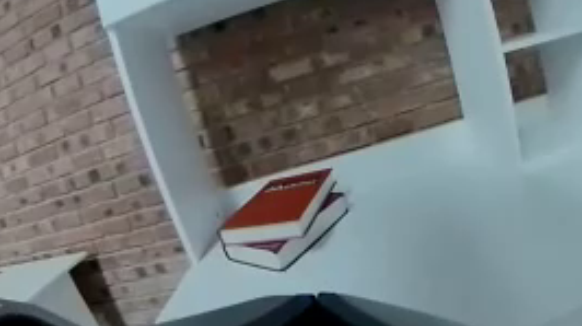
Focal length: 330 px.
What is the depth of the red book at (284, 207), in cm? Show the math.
Actual size ≈ 18.9 cm
Edges: (227, 219), (322, 200)
Size in the image = √((322 − 227)² + (219 − 200)²) = 97 px
Distance from the camera = focal length × actual size / size in the image = 330 × 18.9 / 97 = 64.3 cm
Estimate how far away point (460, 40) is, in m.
0.72
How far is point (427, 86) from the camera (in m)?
0.90
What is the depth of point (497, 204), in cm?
53.4
